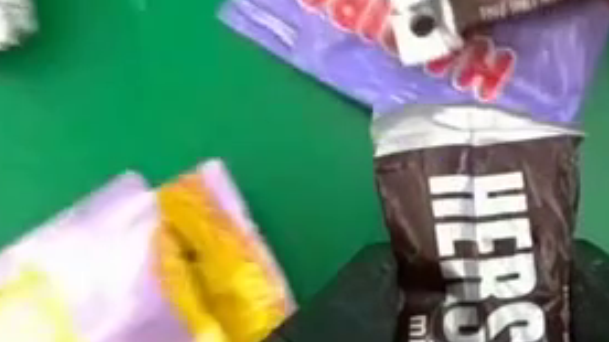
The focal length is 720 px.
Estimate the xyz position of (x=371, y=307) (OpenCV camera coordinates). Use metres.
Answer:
(0.008, 0.015, 0.081)

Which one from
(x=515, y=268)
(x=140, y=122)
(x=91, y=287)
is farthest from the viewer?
(x=140, y=122)

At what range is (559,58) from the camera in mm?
133

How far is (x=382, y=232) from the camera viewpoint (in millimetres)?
142

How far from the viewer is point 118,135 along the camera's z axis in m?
0.153

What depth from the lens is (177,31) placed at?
0.154 metres

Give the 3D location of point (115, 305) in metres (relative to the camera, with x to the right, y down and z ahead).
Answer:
(-0.031, 0.023, 0.128)

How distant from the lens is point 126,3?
157 millimetres

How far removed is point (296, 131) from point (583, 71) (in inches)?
2.27

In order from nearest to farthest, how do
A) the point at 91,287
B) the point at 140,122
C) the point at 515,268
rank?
the point at 515,268
the point at 91,287
the point at 140,122

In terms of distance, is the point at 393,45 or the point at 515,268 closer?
the point at 515,268

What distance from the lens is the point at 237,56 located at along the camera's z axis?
152 millimetres

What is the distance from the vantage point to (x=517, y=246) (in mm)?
92

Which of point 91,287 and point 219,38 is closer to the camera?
point 91,287

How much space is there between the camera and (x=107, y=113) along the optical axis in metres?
0.154

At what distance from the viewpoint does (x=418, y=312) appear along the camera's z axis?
9.1 centimetres

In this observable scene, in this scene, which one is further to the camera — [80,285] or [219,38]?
[219,38]

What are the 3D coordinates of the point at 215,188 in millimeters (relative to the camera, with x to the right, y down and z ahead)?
(-16, 3, 135)

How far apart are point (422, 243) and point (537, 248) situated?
0.015 metres

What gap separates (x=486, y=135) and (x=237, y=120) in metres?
0.063

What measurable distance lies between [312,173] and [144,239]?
0.036 m

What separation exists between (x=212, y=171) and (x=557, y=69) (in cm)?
6.7
